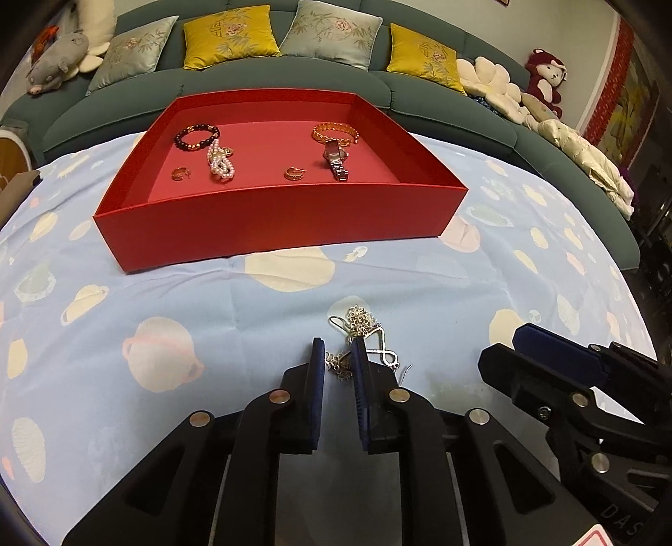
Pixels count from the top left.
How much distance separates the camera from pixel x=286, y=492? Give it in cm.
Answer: 8.3 centimeters
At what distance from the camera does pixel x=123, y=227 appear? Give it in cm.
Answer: 10.1 centimeters
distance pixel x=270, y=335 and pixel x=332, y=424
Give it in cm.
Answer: 5.3 centimeters
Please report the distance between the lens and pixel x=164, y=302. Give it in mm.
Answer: 122 millimeters
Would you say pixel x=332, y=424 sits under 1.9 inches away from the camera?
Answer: nope
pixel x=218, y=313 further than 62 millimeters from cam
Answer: yep
